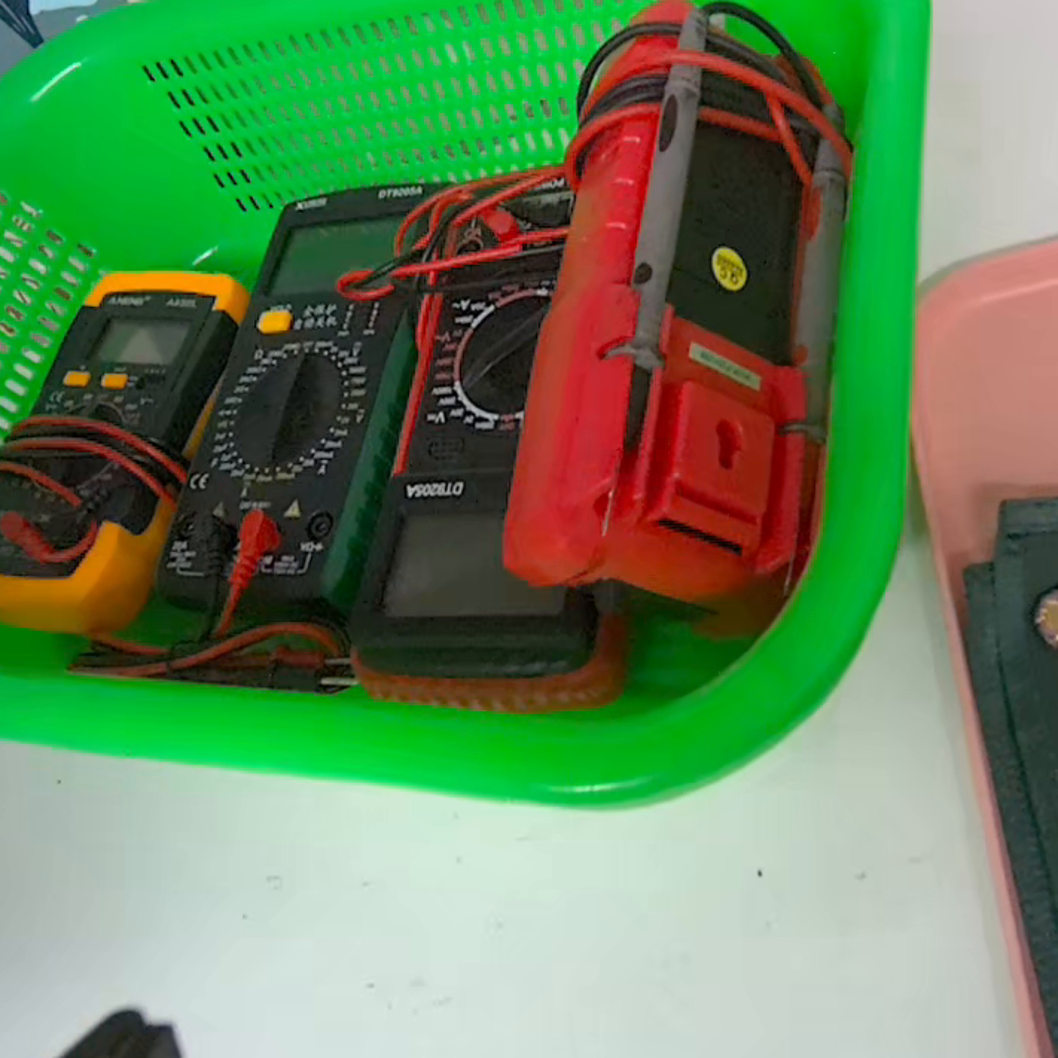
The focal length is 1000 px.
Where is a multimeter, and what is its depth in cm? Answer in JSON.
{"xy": [57, 555], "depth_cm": 34.3}
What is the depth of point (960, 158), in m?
0.37
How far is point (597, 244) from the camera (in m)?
0.27
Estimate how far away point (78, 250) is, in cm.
41.8
